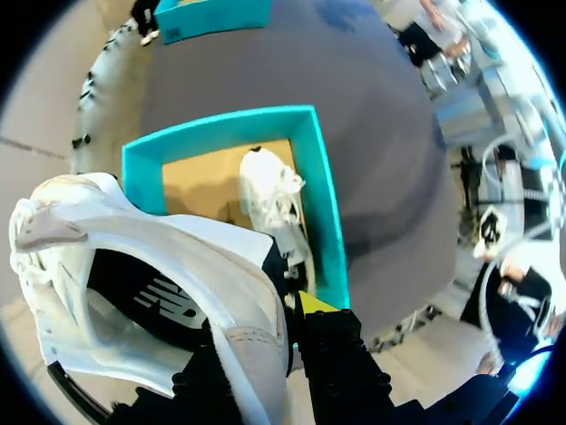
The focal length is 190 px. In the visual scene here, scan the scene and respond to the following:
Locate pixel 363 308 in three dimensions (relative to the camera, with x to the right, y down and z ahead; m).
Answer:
(0.221, 0.261, 0.447)

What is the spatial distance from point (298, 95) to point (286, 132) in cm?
13.9

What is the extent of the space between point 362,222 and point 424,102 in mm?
576

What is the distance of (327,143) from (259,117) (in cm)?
20.8

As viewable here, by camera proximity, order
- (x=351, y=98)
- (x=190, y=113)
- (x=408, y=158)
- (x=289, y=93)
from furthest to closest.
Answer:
1. (x=408, y=158)
2. (x=351, y=98)
3. (x=289, y=93)
4. (x=190, y=113)

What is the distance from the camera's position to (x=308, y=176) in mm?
328

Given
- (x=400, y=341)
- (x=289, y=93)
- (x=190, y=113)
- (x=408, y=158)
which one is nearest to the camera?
(x=190, y=113)

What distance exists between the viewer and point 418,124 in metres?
0.483

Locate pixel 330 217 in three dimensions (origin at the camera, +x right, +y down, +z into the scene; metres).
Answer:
(0.070, 0.007, 0.277)

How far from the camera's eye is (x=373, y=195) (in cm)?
44.1

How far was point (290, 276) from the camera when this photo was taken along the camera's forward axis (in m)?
0.350

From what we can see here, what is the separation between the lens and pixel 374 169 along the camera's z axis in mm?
441

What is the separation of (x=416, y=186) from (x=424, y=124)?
255 mm

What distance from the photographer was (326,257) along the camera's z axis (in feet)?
1.053

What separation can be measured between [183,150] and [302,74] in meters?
0.346

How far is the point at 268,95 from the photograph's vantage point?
1.261 feet

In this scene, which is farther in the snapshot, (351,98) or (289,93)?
(351,98)

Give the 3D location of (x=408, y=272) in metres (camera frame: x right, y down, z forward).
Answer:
(0.389, 0.183, 0.480)

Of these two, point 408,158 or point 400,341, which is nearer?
point 408,158

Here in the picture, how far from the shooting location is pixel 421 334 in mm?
1288

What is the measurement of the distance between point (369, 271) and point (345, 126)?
0.370m

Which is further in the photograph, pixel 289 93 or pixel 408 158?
pixel 408 158

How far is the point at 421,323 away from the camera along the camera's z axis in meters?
1.441
